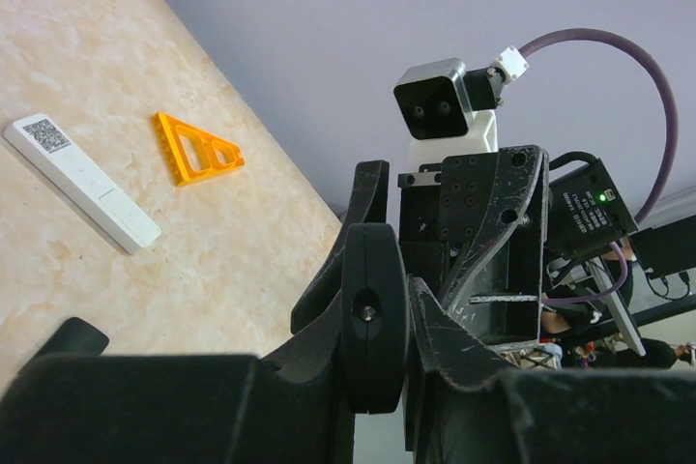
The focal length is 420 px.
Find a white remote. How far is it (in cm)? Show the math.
Position in the image: (36, 135)
Edges: (68, 196), (97, 166)
Size in pixels = √((97 - 68)² + (196 - 166)²) = 42 px
Real size ≈ 3.8 cm
Distance = focal length × real size / size in pixels = 420 × 3.8 / 42 = 38.0 cm
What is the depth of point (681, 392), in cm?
3.4
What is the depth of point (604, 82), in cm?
69.2
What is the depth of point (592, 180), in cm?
27.1
